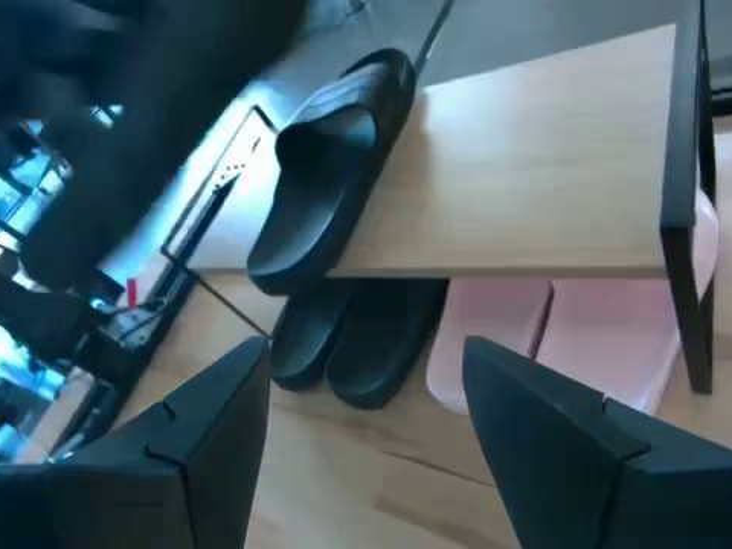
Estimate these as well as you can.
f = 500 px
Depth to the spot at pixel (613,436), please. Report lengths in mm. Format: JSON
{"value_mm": 67}

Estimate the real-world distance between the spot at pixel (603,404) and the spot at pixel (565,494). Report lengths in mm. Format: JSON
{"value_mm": 14}

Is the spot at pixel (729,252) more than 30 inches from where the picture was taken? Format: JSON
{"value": false}

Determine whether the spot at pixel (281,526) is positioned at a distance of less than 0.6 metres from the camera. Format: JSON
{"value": true}

